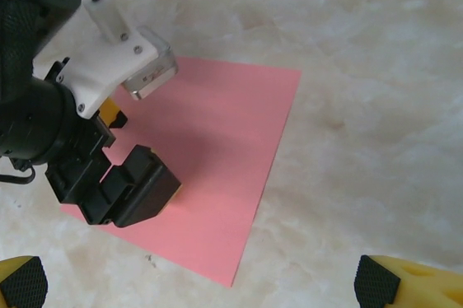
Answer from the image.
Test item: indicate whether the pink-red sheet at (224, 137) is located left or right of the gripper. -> right
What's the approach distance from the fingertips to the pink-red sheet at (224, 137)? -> around 0.205 metres
